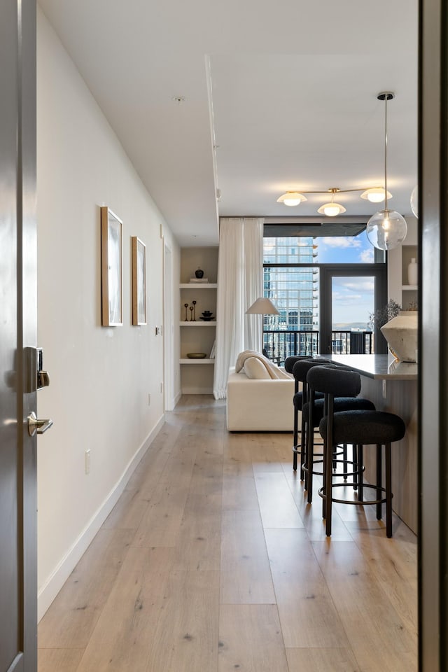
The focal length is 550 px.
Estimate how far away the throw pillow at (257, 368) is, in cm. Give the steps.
Opposite edges: (243, 371), (267, 371)
Physical span: about 26.7 cm
Apparent span = 267 - 243 = 24 px
Depth = focal length * physical span / apparent span = 550 * 26.7 / 24 = 611.9 cm
